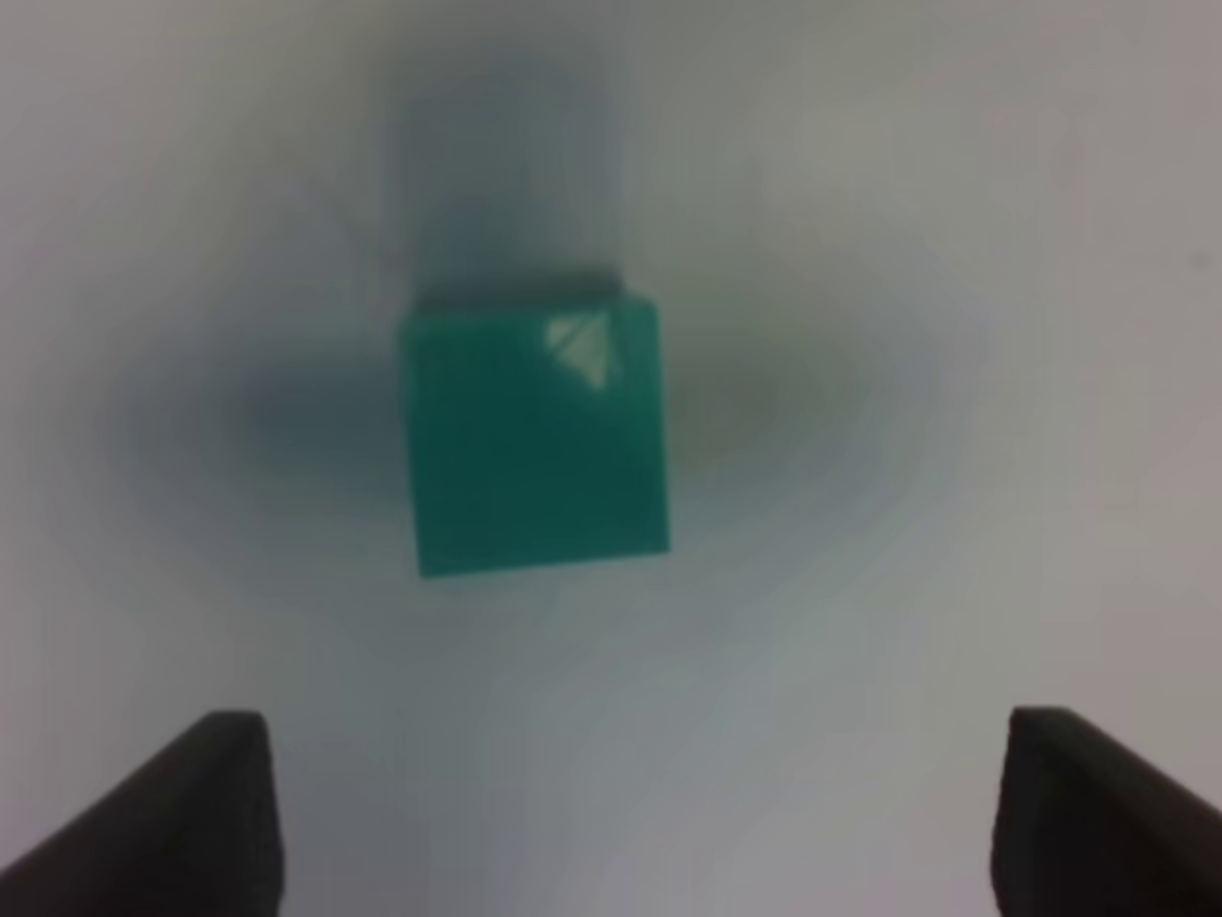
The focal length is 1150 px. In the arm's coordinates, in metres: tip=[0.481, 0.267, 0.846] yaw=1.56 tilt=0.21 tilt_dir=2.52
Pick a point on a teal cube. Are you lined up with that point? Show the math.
Teal cube: pixel (535, 434)
Spot straight below the gripper: (596, 579)
Error right in the image ≈ -0.009 m
Error up in the image ≈ 0.023 m
Image right, in the arm's axes = (cos(yaw), sin(yaw)) = (cos(1.56), sin(1.56)) = (0.011, 1.000)
Image up, in the arm's axes = (-sin(yaw), cos(yaw)) = (-1.000, 0.011)
Move = error right × image right + error up × image up = -0.009 × (0.011, 1.000) + 0.023 × (-1.000, 0.011) = (-0.023, -0.009) m
New position = tip + move = (0.481, 0.267) + (-0.023, -0.009) = (0.458, 0.258) m
Distance to move = √((-0.023)² + (-0.009)²) = 0.025 m
Lined up (within 0.02 m)? 0.025 ≥ 0.02, so no
